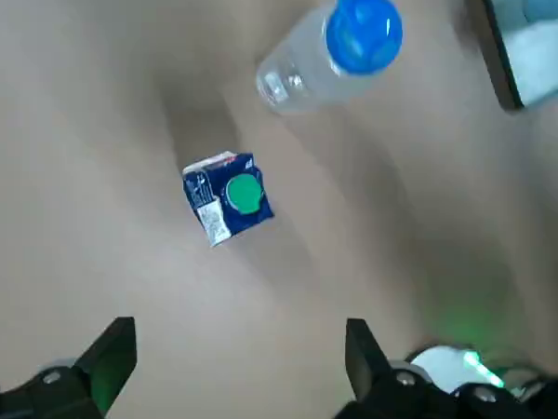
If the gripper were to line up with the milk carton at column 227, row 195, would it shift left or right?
Left.
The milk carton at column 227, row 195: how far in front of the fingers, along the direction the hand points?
185 millimetres.
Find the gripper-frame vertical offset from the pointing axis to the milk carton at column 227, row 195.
37 millimetres up.
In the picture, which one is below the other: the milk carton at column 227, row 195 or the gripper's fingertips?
The gripper's fingertips.
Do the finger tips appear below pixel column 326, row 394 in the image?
No.
